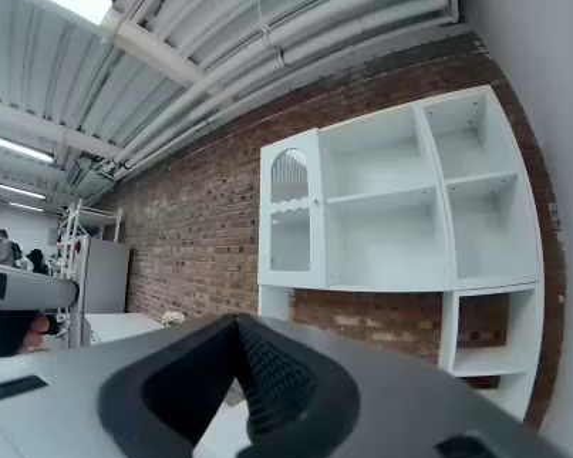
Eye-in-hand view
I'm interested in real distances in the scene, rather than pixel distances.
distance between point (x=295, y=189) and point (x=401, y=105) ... 0.528 meters
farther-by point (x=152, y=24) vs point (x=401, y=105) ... 0.212 meters
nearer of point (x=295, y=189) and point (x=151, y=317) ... point (x=295, y=189)
